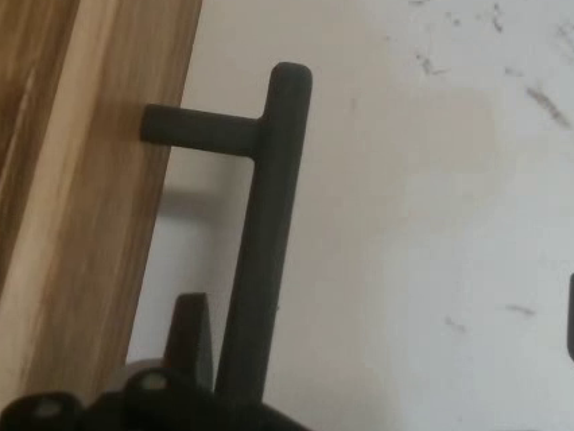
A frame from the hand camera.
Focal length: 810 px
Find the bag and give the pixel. Can't see any bag.
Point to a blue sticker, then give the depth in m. Not visible.
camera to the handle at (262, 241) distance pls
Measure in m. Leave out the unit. 0.259
